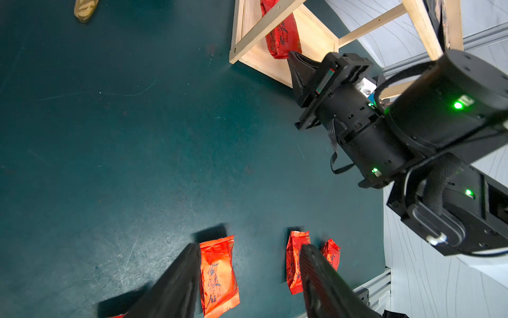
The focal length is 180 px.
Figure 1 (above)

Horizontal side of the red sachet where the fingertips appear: left
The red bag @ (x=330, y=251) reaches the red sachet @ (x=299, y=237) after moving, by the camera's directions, 82 millimeters to the left, 47 millimeters up and 43 millimeters back.
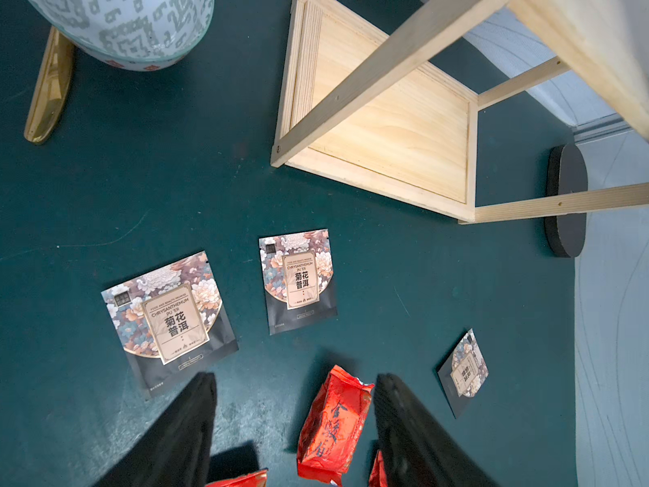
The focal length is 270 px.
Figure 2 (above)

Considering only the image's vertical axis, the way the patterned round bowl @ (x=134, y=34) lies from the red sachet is up.
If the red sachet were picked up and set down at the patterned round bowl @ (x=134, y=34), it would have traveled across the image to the left.
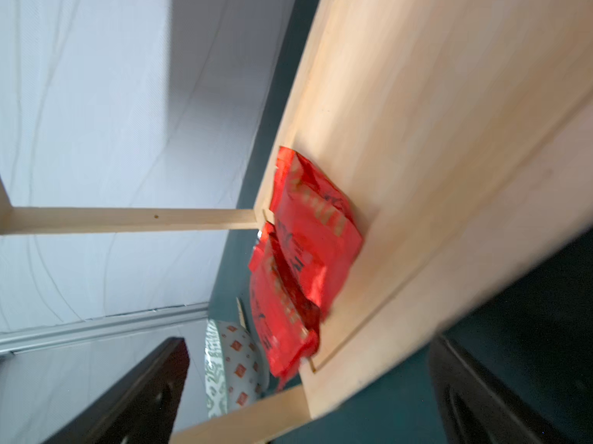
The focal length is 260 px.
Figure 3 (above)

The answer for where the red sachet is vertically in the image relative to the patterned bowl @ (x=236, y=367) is up.
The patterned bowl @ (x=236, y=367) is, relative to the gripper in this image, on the left.
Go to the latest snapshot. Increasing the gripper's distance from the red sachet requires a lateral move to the left.
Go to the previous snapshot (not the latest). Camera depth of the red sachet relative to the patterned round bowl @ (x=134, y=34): farther.
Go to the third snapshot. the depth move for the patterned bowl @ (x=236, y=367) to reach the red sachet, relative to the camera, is closer
